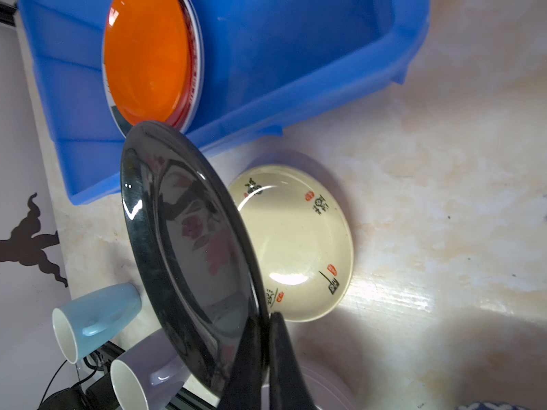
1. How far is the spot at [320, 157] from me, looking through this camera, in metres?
From where the picture was taken, the spot at [320, 157] is about 0.211 metres away.
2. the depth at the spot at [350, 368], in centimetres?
In this image, the depth of the spot at [350, 368] is roughly 23.7 centimetres.
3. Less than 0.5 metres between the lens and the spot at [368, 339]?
yes
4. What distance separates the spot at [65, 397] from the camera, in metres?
The spot at [65, 397] lies at roughly 0.385 metres from the camera.
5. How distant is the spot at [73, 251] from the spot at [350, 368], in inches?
Straight-line distance, the spot at [350, 368] to the spot at [73, 251]: 24.8 inches.
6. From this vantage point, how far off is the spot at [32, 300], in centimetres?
The camera is separated from the spot at [32, 300] by 57.7 centimetres.
